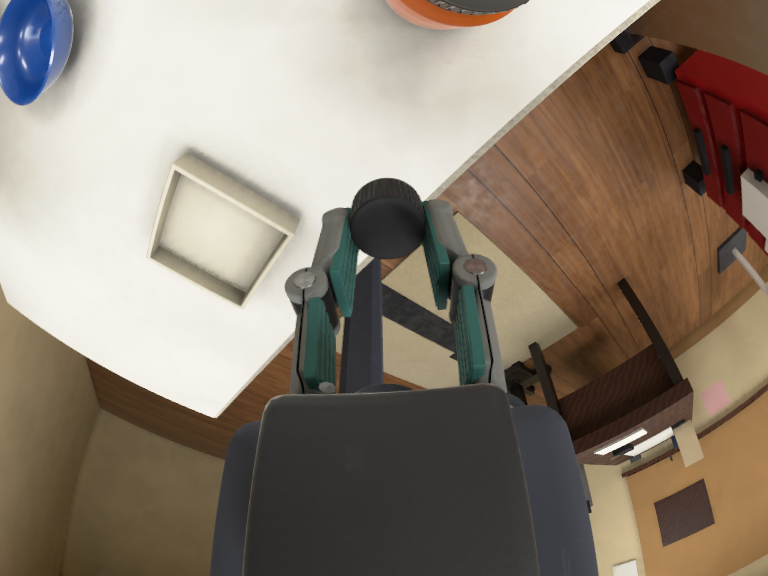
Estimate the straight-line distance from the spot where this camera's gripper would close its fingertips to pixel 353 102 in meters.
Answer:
0.137

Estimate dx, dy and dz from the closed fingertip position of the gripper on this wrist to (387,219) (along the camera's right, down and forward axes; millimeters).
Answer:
(-1, -9, -10)

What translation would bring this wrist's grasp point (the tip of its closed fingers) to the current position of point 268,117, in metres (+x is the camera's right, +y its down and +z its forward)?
(-0.090, -0.111, 0.072)

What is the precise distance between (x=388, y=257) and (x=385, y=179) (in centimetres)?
3.4

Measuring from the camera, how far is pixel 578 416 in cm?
146.0

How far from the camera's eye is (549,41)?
0.532 feet

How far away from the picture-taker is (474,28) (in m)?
0.162

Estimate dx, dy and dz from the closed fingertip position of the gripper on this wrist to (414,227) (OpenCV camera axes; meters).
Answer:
(0.010, -0.006, -0.007)

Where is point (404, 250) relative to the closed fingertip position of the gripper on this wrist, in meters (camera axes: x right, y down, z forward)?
(0.006, 0.002, 0.001)

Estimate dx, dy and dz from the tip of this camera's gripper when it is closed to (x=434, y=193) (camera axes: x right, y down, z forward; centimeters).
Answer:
(4.3, -6.7, 14.3)

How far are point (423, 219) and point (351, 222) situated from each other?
29mm

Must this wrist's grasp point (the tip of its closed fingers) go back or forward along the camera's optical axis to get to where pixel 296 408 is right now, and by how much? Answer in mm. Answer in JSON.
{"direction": "back", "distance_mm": 99}

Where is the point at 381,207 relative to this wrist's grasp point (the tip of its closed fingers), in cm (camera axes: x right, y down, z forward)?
(-0.3, -1.3, -1.4)

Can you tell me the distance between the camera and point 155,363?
0.455m

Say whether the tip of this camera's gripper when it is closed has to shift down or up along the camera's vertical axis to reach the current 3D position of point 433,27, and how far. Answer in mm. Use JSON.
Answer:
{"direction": "up", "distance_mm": 139}

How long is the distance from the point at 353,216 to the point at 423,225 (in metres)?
0.029

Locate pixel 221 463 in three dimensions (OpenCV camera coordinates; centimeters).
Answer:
(-257.9, 278.6, 407.4)

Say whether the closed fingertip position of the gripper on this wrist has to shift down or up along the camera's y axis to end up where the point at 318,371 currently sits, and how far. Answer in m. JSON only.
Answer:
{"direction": "down", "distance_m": 0.041}

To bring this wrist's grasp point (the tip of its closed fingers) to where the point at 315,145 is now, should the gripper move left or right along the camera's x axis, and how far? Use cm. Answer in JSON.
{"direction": "left", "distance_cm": 5.5}

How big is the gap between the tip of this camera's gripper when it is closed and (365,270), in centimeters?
73.8
